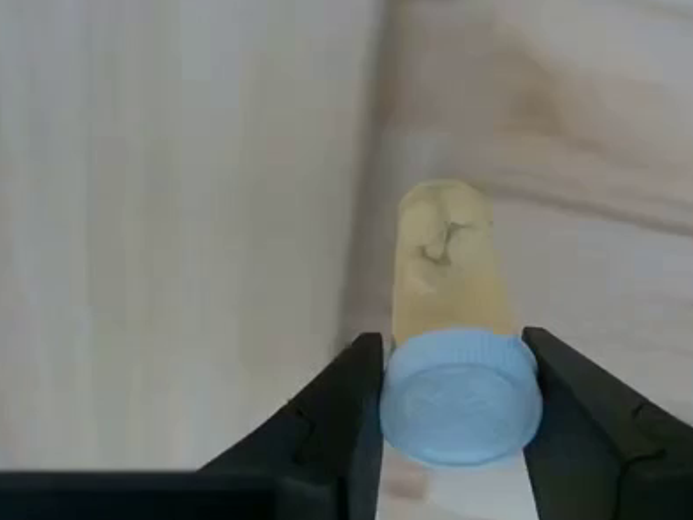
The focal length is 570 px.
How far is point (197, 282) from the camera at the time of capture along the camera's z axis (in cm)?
19.9

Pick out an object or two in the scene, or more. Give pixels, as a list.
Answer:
- pale yellow-bodied bottle [449,299]

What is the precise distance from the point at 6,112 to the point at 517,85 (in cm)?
16.6

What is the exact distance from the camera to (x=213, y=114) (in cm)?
17.4

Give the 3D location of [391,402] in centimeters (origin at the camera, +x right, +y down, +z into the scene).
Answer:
(0.7, 2.1, 8.4)

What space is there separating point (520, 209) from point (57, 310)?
17.4 centimetres

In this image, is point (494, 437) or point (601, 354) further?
point (601, 354)

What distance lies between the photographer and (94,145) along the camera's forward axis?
0.610 feet

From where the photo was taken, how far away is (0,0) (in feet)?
0.567

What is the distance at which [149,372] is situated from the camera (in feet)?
0.721

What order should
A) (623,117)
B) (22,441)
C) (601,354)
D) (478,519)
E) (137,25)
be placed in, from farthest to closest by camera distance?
1. (478,519)
2. (22,441)
3. (601,354)
4. (623,117)
5. (137,25)

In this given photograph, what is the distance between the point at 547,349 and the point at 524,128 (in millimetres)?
125

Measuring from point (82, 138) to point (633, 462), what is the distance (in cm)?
18.0

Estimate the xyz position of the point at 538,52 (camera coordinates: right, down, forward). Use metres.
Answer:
(0.064, -0.070, 0.188)

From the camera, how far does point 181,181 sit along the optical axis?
18.5cm

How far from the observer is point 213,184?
0.600ft

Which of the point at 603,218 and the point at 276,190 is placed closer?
the point at 276,190

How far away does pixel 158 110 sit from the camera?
0.580 ft
